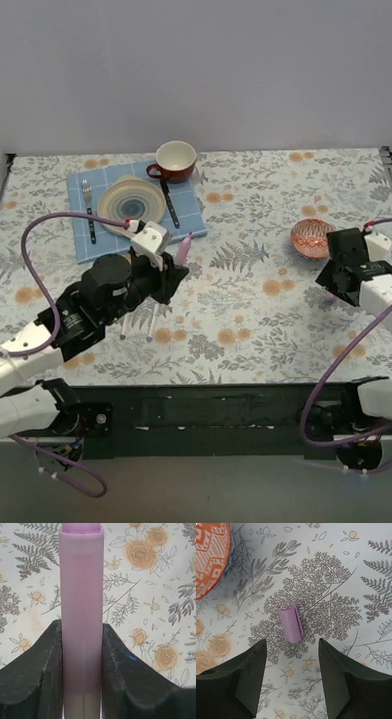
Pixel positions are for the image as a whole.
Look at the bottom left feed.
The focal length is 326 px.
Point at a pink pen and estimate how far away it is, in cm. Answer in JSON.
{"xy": [81, 554], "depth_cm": 10.1}
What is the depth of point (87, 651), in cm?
11.5
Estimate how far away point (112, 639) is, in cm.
11.8
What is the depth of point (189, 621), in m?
0.408
